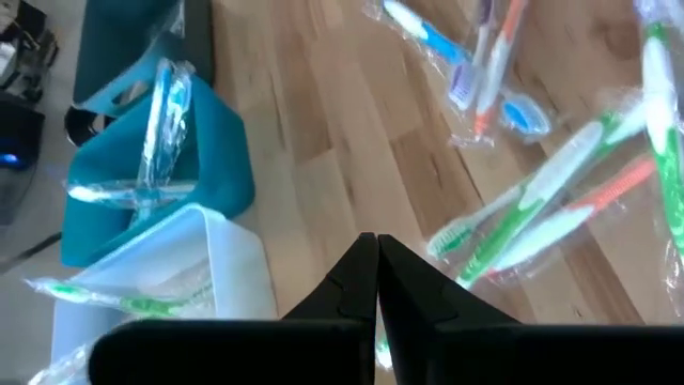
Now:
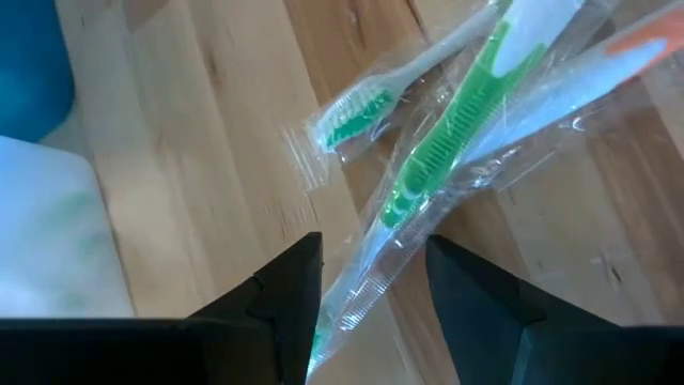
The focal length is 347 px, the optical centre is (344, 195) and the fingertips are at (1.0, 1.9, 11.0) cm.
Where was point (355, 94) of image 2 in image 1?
[452, 229]
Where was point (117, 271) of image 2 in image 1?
[274, 307]
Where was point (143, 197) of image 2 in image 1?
[295, 262]
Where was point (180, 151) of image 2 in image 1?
[324, 238]
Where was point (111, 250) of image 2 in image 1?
[270, 293]
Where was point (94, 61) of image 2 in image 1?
[269, 179]
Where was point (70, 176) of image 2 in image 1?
[250, 245]
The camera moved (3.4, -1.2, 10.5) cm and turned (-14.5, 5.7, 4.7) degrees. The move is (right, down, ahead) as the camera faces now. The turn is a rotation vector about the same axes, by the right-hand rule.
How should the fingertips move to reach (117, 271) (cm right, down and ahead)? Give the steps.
In image 1: (274, 307)
Lens distortion: small
With the camera's turn undone = (274, 307) rotated by (14.5, -5.7, -4.7) degrees = (247, 224)
Shift in x = 247 - 117 = 130 px
Pixels from centre = 247 - 344 = -97 px
Depth = (focal length * move right - pixels from centre * move ahead) / shift = (347 * 3.4 - (-97) * 10.5) / 130 = (1179.8 - (-1018.5)) / 130 = 2198.3 / 130 = 16.9 cm
Right of the camera = (x - centre x) * depth / focal length = (117 - 344) * 16.9 / 347 = -11.1 cm
Down from the camera = (y - centre y) * depth / focal length = (271 - 195) * 16.9 / 347 = 3.7 cm
From the fingertips = (right, down, depth) - fingertips = (-11.1, 3.7, 16.9) - (1.0, 1.9, 11.0) = (-12.1, 1.8, 5.9) cm
Between the fingers? no
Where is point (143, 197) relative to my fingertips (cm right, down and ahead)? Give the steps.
In image 1: (295, 262)
Lens distortion: small
With the camera's turn undone = (295, 262) rotated by (14.5, -5.7, -4.7) degrees = (262, 179)
Shift in x = 262 - 143 = 119 px
Pixels from centre = 262 - 344 = -82 px
Depth = (focal length * move right - pixels from centre * move ahead) / shift = (347 * 3.4 - (-82) * 10.5) / 119 = (1179.8 - (-861)) / 119 = 2040.8 / 119 = 17.1 cm
Right of the camera = (x - centre x) * depth / focal length = (143 - 344) * 17.1 / 347 = -9.9 cm
Down from the camera = (y - centre y) * depth / focal length = (197 - 195) * 17.1 / 347 = 0.1 cm
From the fingertips = (right, down, depth) - fingertips = (-9.9, 0.1, 17.1) - (1.0, 1.9, 11.0) = (-10.9, -1.8, 6.1) cm
Between the fingers? no
